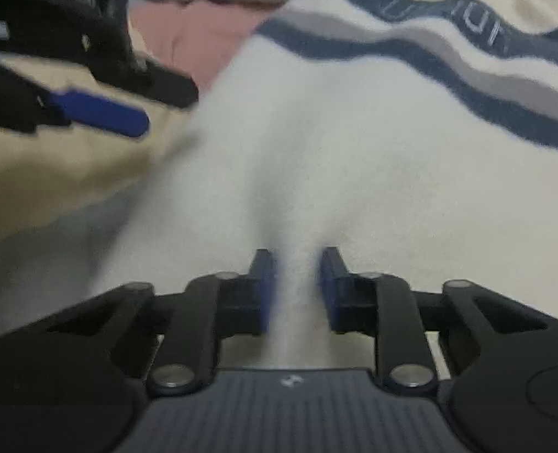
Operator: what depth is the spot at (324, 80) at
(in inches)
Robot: Maybe 9.7 inches.
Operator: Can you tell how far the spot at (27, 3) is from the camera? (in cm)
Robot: 10.3 centimetres from the camera.
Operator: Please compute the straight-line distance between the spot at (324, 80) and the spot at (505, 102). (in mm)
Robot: It's about 129 millimetres.
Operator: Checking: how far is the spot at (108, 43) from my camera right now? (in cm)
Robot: The camera is 14.0 centimetres from the spot at (108, 43).
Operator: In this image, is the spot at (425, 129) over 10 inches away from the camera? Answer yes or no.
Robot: No
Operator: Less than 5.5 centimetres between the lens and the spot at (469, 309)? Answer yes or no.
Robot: No
